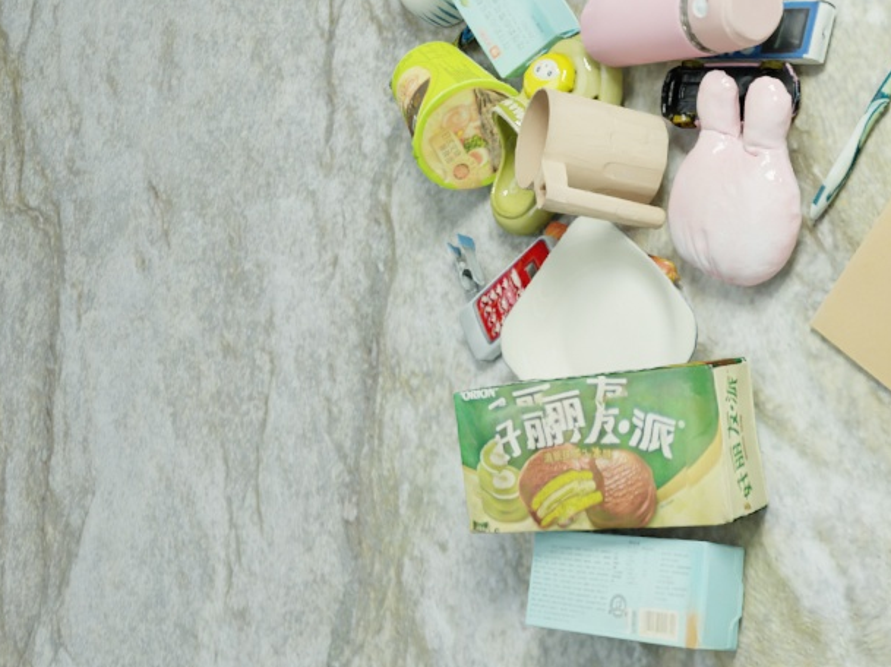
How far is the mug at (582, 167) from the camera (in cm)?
107.4
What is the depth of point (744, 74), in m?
1.046
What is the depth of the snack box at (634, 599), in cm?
100.4
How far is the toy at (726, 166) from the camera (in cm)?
101.7
